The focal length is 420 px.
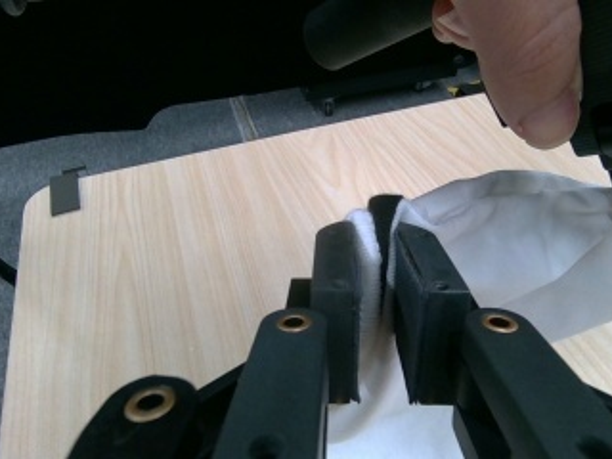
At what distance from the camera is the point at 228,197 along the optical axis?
33.9 cm

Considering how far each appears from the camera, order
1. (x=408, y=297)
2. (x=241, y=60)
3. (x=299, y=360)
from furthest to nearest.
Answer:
(x=241, y=60), (x=408, y=297), (x=299, y=360)

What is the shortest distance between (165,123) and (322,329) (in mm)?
1545

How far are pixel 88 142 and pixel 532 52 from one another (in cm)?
156.2

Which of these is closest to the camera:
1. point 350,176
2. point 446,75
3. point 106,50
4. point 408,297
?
point 408,297

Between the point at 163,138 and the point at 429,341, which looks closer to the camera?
the point at 429,341

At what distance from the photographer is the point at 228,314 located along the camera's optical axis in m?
0.273

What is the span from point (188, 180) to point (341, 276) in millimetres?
295

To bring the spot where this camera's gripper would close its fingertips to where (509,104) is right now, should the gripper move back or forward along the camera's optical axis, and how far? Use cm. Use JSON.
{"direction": "back", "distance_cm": 2.0}

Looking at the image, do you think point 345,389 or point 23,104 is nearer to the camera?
point 345,389

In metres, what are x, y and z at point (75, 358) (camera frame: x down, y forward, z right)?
(0.078, 0.257, -0.138)

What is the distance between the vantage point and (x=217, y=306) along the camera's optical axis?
0.908 ft

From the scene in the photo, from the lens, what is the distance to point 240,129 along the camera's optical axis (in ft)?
4.795

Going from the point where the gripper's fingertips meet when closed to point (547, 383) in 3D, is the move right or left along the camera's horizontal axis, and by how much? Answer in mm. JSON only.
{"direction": "right", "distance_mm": 17}

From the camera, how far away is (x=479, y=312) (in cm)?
7.3

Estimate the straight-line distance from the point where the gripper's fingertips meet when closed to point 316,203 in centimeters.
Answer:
22.3

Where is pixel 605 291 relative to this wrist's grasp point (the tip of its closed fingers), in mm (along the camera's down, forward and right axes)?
(16, 29, 91)

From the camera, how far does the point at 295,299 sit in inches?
3.37

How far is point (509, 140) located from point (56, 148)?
1.444 m

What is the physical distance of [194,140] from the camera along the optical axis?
1423 mm

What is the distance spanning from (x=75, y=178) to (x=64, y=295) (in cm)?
11.5

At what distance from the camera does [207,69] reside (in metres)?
1.212

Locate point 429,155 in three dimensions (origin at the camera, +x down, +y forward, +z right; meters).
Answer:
(-0.066, 0.368, 0.111)

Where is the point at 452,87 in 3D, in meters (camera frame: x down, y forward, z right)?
(-0.567, 1.615, 0.582)

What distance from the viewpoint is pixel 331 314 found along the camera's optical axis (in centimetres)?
7.7

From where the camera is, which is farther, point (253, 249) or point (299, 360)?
point (253, 249)

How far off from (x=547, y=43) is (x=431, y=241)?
4.7 centimetres
